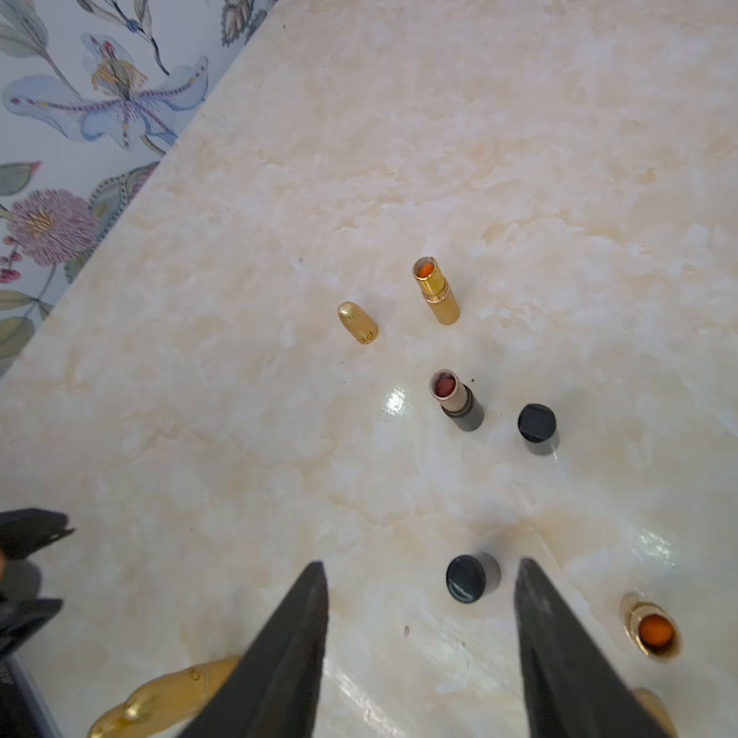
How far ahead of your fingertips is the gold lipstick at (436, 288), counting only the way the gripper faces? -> 19.2 centimeters
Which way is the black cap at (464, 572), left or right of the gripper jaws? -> Right
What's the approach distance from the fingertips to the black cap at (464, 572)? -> 7.1 centimeters
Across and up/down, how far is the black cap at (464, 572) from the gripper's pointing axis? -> Right 2.0 centimeters and down 8.8 centimeters
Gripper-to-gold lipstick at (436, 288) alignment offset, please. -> Right 0.8 centimeters and up 0.5 centimeters
